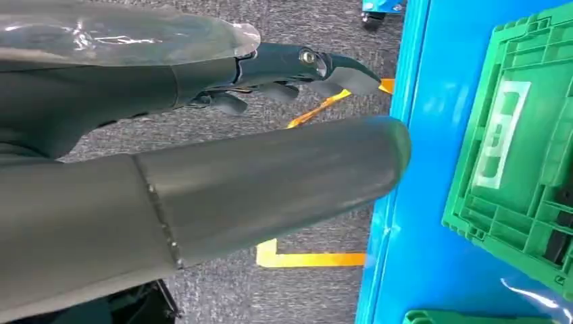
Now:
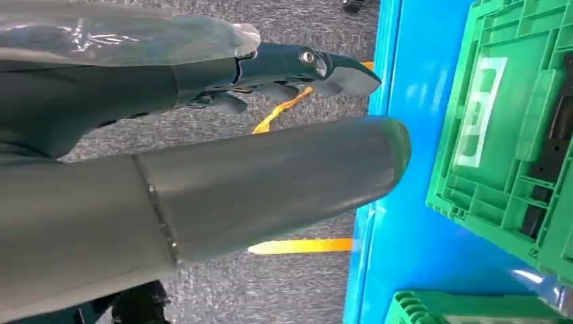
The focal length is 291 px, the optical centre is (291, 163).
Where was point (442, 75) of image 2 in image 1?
[463, 93]
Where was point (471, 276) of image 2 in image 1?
[484, 297]
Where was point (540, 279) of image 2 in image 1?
[550, 302]
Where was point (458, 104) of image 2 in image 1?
[478, 125]
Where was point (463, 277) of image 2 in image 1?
[476, 297]
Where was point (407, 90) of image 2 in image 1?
[426, 110]
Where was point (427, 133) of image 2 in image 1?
[445, 153]
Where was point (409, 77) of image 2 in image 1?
[429, 97]
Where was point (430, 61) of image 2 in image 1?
[450, 82]
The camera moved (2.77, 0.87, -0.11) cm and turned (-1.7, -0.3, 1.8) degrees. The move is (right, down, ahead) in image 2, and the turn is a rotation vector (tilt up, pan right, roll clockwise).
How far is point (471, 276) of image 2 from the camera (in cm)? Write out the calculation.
Match in image 1: (484, 297)
Lens distortion: small
Without the rotation = (484, 297) rotated by (1.7, 0.3, -1.8) degrees = (488, 281)
Disparity in x = 488 - 471 = 17 px
Pixels from centre = 488 - 291 = 197 px
Depth = (focal length * move right - pixels from centre * move ahead) / disparity = (291 * 2.77 - 197 * (-0.11)) / 17 = (806.07 - (-21.67)) / 17 = 827.74 / 17 = 48.7 cm
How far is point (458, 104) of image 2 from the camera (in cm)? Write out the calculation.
Match in image 1: (478, 125)
Lens distortion: small
Without the rotation = (478, 125) rotated by (1.7, 0.3, -1.8) degrees = (480, 110)
Disparity in x = 480 - 458 = 22 px
Pixels from centre = 480 - 291 = 189 px
Depth = (focal length * move right - pixels from centre * move ahead) / disparity = (291 * 2.77 - 189 * (-0.11)) / 22 = (806.07 - (-20.79)) / 22 = 826.86 / 22 = 37.6 cm
